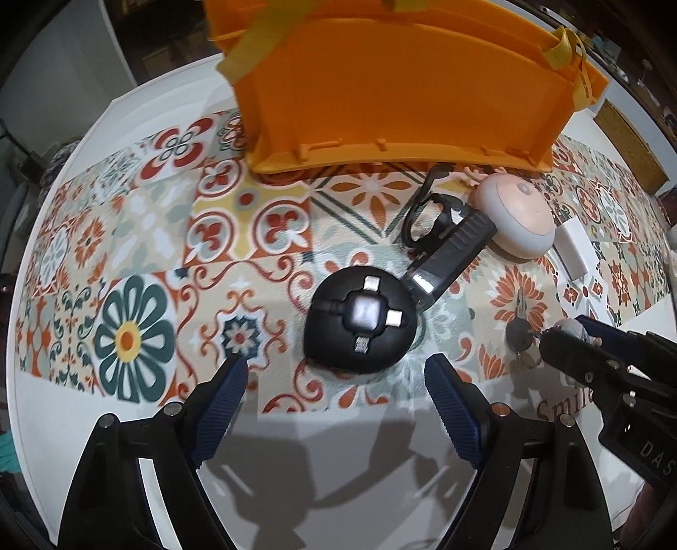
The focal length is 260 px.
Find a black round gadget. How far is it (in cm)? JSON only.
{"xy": [360, 321], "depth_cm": 11.7}
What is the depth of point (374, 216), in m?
0.168
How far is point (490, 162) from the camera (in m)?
0.173
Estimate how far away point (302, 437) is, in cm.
12.2
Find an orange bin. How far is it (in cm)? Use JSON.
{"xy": [363, 81], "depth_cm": 11.7}
